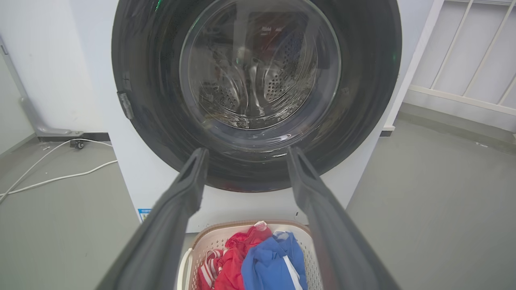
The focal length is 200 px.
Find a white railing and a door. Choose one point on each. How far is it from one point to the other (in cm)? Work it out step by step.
White railing: at (463, 96), depth ≈ 139.8 cm
Door: at (363, 81), depth ≈ 36.4 cm
Gap across the image ≈ 135.9 cm
Depth gap = 139.8 - 36.4 = 103.4 cm
Distance = sqrt(gap across the image^2 + depth gap^2) = sqrt(135.9^2 + 103.4^2) = 170.8 cm
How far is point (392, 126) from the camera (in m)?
1.23
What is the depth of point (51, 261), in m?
0.52
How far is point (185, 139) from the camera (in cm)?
39.5
